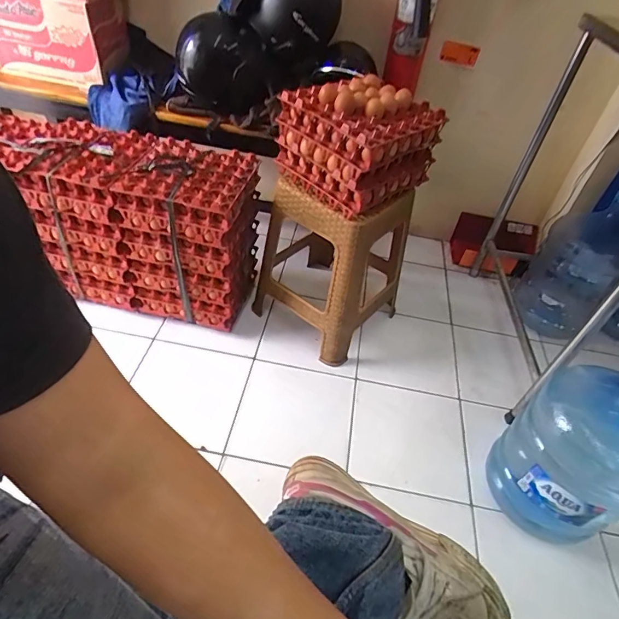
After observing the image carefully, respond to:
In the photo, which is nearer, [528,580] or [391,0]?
[528,580]

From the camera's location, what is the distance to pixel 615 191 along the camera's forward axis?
120.2 centimetres

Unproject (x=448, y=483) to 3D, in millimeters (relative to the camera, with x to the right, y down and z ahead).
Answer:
(347, 435, 1072)

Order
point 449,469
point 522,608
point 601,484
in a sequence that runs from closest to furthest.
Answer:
1. point 601,484
2. point 522,608
3. point 449,469

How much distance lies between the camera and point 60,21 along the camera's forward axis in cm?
132.1

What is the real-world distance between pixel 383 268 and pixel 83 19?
3.959ft

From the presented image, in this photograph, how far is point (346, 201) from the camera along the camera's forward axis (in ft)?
3.282

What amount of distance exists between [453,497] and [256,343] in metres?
0.690

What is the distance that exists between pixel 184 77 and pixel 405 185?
2.590 ft

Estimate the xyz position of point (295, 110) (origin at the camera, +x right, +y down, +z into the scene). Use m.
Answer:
(-0.034, -0.467, 1.003)

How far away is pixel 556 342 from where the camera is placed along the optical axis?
140.4 cm

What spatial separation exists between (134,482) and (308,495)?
255 millimetres

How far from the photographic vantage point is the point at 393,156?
983 mm

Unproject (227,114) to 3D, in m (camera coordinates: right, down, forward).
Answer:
(-0.259, -0.614, 1.348)

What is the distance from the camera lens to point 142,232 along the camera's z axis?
1128 millimetres

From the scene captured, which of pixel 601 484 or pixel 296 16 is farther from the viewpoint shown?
pixel 296 16

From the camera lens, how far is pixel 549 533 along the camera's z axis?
0.950 meters

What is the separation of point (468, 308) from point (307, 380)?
0.727 m

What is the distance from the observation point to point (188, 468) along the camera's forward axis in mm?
274

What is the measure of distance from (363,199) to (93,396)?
82.8cm

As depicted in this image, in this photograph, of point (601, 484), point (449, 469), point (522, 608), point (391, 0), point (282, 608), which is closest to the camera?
point (282, 608)

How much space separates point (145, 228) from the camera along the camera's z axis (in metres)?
1.117

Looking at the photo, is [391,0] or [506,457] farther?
[391,0]
